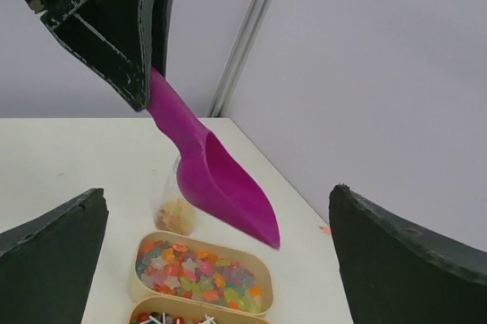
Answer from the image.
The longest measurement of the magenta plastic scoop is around fourteen centimetres.
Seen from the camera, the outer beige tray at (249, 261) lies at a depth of fifty-six centimetres.
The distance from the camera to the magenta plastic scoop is twenty-nine centimetres.
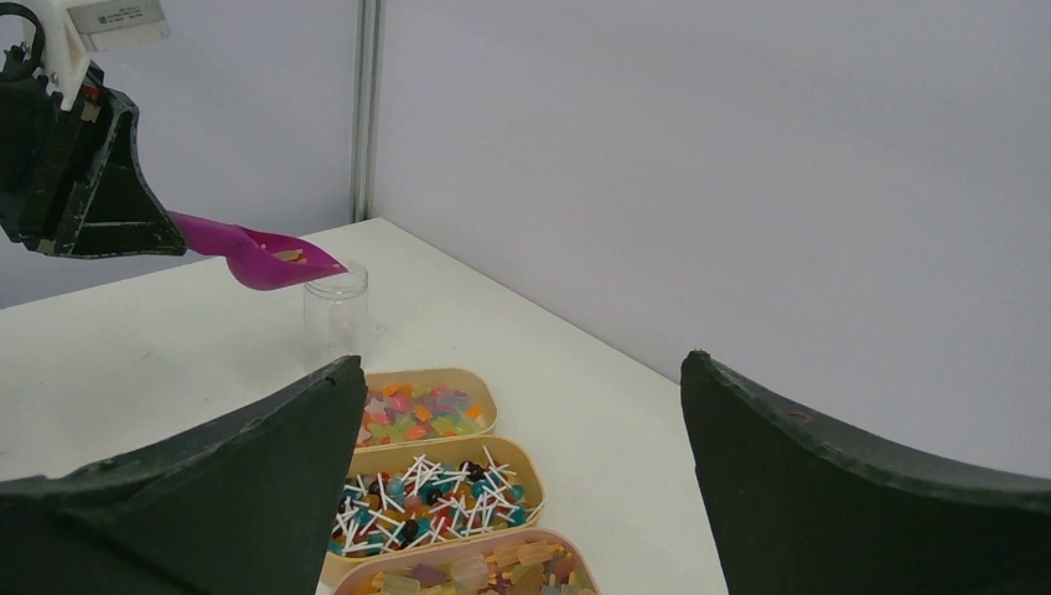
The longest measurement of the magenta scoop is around twelve centimetres.
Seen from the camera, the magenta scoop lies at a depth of forty-four centimetres.
